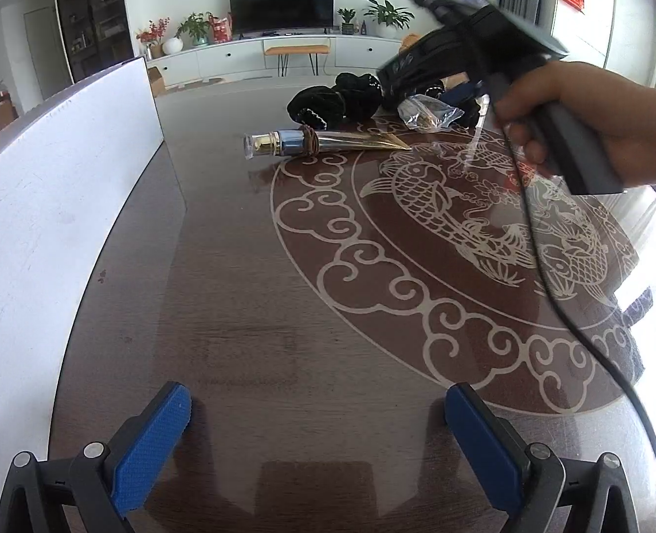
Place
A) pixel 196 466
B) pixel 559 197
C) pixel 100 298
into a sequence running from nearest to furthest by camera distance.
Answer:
pixel 196 466 < pixel 100 298 < pixel 559 197

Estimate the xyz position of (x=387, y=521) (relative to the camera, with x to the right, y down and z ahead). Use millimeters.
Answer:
(22, 88, 76)

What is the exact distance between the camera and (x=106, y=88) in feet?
0.477

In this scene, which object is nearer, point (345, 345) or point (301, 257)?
point (345, 345)

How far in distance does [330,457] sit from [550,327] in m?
0.132

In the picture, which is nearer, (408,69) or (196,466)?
(196,466)

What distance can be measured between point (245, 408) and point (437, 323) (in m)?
0.092

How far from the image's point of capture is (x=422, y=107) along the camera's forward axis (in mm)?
268

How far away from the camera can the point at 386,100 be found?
267 millimetres

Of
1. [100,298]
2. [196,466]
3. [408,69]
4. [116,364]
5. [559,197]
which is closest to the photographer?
[196,466]

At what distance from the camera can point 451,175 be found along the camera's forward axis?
0.726 ft

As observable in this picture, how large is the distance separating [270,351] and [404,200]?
0.130 metres

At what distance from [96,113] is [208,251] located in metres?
0.132

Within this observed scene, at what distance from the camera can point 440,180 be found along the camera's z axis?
0.215m

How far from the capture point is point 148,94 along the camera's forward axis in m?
0.217

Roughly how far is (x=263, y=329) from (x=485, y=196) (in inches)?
7.36

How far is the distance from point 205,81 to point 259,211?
273.2cm

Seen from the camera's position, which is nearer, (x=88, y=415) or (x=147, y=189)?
(x=88, y=415)

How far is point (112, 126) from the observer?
0.538 feet

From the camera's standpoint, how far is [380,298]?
5.53 inches

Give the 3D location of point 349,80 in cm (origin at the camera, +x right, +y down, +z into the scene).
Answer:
(2.4, -19.1, 26.8)

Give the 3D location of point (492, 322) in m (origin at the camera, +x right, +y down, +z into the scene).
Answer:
(0.082, 0.026, 0.133)

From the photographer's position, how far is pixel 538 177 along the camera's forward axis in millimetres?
244
